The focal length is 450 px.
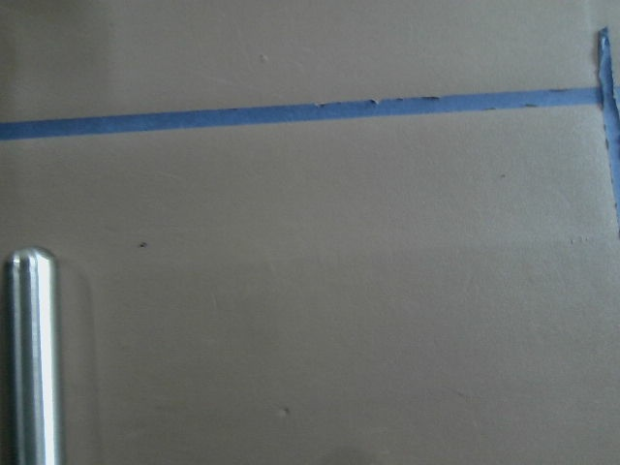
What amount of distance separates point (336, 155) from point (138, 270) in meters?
0.123

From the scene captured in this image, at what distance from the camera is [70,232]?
238 mm

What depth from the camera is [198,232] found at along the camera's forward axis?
0.791ft

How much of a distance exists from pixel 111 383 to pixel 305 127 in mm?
169

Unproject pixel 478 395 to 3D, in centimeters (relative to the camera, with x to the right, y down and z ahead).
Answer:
(8.9, 8.5, 23.8)

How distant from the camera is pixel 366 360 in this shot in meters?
0.238

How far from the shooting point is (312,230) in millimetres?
243

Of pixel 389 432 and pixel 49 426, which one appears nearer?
pixel 49 426

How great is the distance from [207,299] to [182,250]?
3.0 cm

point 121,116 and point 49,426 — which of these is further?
point 121,116

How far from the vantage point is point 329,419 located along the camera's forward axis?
9.22 inches

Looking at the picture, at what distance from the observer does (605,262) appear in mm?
248

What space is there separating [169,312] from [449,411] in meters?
0.156

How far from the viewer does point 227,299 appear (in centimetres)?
23.8

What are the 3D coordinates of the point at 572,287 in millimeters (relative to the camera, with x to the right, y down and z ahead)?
(143, 28, 246)

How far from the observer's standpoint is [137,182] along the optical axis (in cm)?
24.2

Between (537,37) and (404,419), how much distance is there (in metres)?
0.227

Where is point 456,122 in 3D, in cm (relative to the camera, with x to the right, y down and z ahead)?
(8.2, -6.3, 25.2)

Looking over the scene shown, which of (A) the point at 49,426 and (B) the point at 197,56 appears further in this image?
(B) the point at 197,56

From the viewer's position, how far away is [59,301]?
233mm

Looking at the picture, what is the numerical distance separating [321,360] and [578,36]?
0.775 feet
